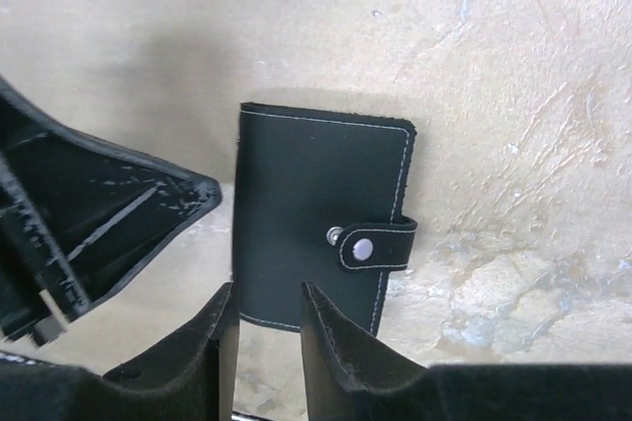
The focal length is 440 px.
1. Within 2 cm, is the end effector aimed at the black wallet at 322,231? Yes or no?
no
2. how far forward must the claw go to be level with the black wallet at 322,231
That'd be 4.5 cm.
